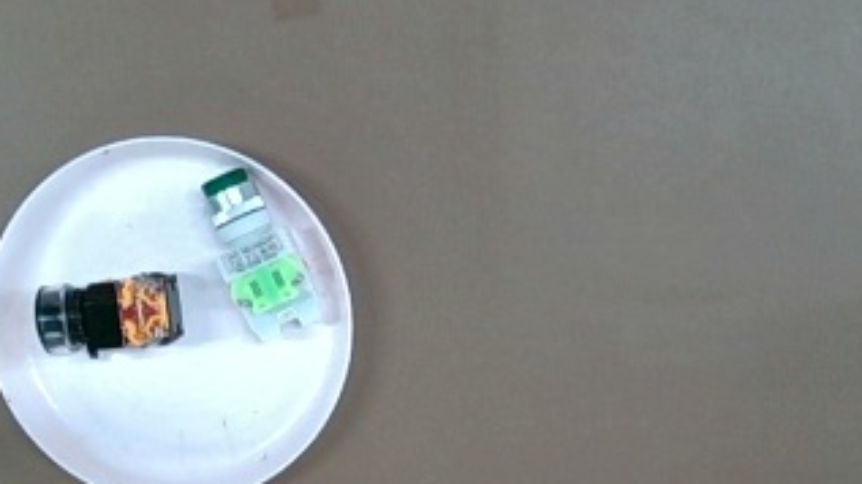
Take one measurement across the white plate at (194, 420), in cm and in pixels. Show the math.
Physical size ≈ 18.7 cm
Edge pixels: (2, 237), (335, 404)
Apparent size = √((335 - 2)² + (404 - 237)²) = 373 px
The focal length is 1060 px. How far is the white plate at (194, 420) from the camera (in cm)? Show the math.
Distance from the camera = focal length · physical size / apparent size = 1060 · 18.7 / 373 = 53.1 cm
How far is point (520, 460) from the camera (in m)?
0.549
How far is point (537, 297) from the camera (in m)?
0.535
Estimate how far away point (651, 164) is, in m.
0.521
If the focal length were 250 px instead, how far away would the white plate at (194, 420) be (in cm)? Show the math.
Distance from the camera = focal length · physical size / apparent size = 250 · 18.7 / 373 = 12.5 cm
